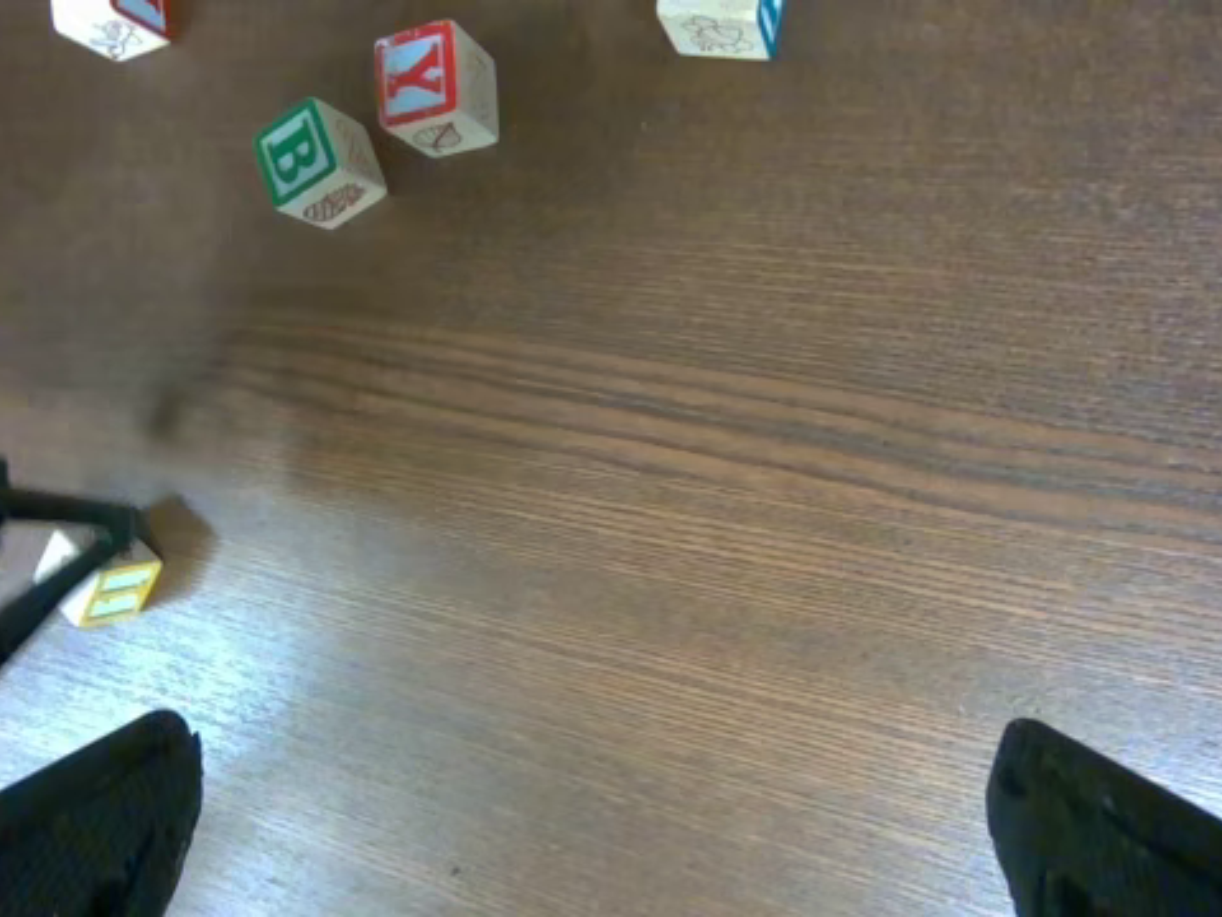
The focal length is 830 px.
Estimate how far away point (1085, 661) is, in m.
0.24
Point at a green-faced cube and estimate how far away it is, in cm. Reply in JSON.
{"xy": [319, 161], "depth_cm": 28.9}
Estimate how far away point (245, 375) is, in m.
0.34
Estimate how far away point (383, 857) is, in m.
0.32
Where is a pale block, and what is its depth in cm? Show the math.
Location: (431, 62)
Edges: (377, 96), (496, 82)
Apparent span = √((496 − 377)² + (96 − 82)²) = 120 px
Actual span ≈ 4.2 cm
Distance = focal length × actual span ÷ apparent span = 830 × 4.2 ÷ 120 = 29.1 cm
